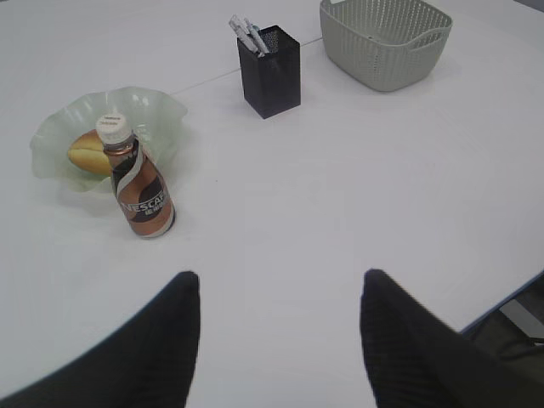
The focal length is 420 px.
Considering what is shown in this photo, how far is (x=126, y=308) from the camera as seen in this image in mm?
463

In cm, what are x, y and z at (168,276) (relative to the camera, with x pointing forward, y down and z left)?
(48.7, 10.1, 12.1)

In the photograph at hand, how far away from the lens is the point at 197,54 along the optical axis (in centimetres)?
81.4

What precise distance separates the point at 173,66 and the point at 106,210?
34.7 centimetres

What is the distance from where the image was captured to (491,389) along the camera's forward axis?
0.07m

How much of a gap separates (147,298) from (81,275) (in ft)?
0.30

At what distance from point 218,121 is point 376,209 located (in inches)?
11.60

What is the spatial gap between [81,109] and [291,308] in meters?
0.44

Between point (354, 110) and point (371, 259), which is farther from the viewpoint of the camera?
point (354, 110)

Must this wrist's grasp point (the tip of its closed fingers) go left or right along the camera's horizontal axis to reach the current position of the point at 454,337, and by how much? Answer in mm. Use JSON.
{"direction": "right", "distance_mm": 34}

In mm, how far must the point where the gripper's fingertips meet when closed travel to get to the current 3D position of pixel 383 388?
35

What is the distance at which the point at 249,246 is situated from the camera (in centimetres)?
50.7

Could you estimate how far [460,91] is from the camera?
686 mm

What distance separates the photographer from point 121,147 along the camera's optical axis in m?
0.43

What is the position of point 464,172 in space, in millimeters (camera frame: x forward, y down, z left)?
(568, -24, -259)

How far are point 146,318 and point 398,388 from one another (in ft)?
0.18

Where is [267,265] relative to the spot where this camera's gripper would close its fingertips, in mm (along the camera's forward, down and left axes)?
(367, 56, 8)

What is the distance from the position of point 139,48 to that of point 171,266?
0.53 m

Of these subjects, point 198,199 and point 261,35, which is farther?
point 261,35

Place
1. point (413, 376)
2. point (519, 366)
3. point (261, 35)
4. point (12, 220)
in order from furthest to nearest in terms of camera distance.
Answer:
1. point (519, 366)
2. point (261, 35)
3. point (12, 220)
4. point (413, 376)

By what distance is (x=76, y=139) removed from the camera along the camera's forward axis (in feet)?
1.86

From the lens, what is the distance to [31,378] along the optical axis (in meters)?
0.42

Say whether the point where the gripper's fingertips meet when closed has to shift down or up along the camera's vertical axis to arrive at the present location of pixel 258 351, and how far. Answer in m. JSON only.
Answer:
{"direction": "down", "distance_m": 0.130}

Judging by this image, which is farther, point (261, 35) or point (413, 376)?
point (261, 35)

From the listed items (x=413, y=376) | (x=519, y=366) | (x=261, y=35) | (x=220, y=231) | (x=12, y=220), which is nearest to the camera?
(x=413, y=376)

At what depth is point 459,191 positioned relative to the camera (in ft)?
1.79

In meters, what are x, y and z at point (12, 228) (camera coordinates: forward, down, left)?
(0.552, 0.050, 0.341)
